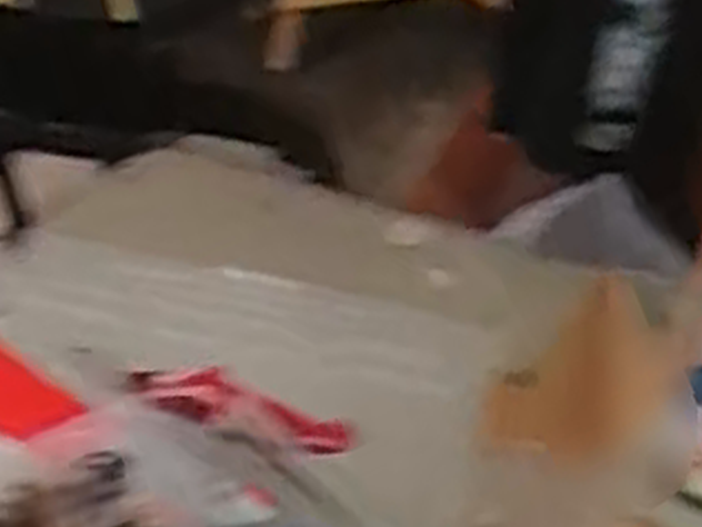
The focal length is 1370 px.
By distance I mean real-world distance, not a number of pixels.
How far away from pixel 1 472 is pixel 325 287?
23.7cm

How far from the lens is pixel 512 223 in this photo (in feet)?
3.429

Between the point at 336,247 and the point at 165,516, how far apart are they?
0.259 meters

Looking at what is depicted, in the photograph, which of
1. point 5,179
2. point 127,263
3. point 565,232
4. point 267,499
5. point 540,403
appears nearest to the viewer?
point 267,499

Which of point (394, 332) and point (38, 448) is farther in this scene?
point (394, 332)

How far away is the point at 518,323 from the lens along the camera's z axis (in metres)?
0.842

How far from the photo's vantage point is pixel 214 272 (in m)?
0.880

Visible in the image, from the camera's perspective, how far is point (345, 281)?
87.0 cm

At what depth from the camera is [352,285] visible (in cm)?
86.8

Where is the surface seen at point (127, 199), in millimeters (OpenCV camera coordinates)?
(-153, -44, 950)

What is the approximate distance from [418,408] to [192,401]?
0.132 metres

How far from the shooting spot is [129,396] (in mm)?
803

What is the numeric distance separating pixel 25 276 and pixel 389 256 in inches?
8.99

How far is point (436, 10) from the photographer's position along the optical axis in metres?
2.394

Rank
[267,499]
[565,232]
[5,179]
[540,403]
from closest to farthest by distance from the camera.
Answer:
1. [267,499]
2. [540,403]
3. [565,232]
4. [5,179]

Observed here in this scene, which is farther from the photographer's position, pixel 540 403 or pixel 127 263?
pixel 127 263

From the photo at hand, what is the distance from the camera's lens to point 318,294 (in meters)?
0.867

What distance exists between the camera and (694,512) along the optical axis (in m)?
0.528

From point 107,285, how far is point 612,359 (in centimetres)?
31.6

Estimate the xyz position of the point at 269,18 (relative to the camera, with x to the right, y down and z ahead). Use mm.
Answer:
(-153, -463, 2617)

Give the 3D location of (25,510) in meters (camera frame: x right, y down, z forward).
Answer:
(-0.167, 0.127, 0.709)

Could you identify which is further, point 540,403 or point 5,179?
point 5,179

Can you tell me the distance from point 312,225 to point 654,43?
0.573 m
